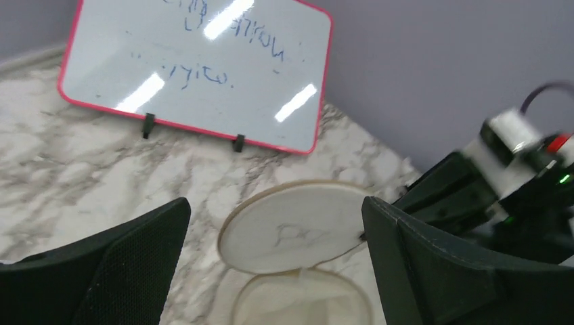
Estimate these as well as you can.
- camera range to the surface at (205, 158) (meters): 0.499
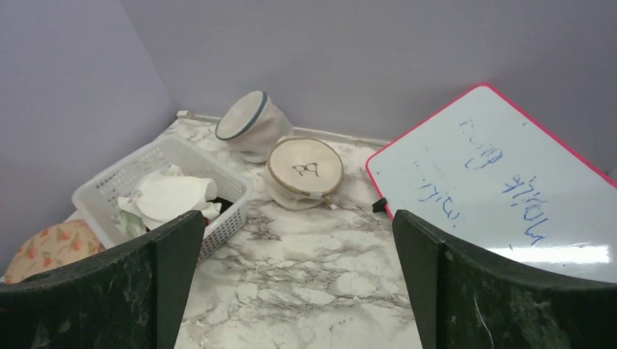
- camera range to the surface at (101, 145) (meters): 0.863
